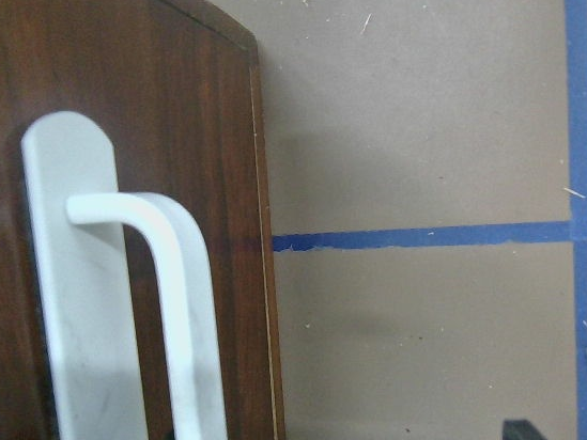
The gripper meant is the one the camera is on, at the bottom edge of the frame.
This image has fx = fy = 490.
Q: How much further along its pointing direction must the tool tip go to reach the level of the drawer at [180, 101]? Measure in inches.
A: 2.1
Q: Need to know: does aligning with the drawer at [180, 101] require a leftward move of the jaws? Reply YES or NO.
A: YES
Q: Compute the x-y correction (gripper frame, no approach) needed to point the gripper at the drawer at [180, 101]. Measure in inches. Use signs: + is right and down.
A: [-2.6, -4.6]
